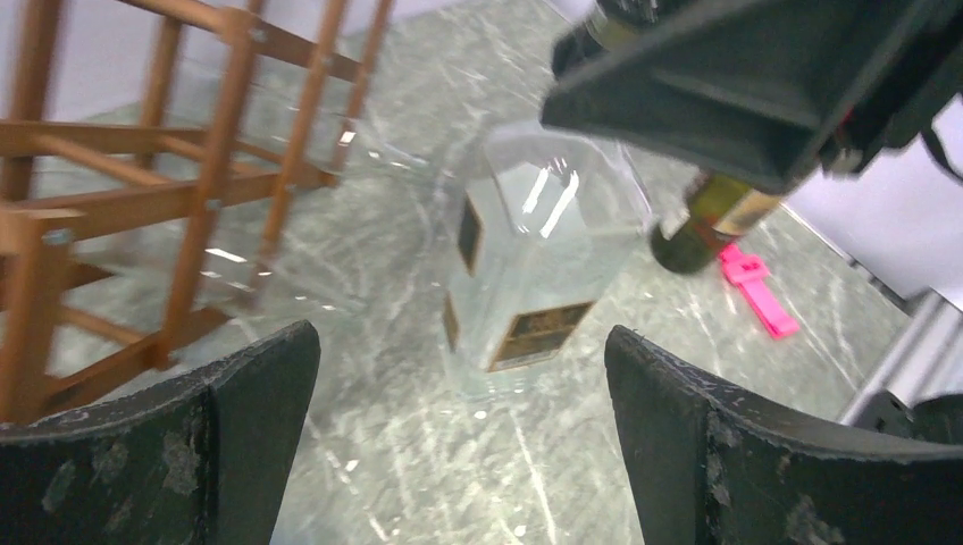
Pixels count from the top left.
A vertical line starts at the photo's centre and slides sideways. To reach a side edge without ever crossing the rack seen at (x=44, y=224), which way should it slide, left or right? Answer in JSON.
Answer: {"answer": "right"}
With the camera turning leftward, would whatever is at the centre of the current view leave the shot earlier or later than the rack seen at (x=44, y=224)? Answer in JSON.
Answer: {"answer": "earlier"}
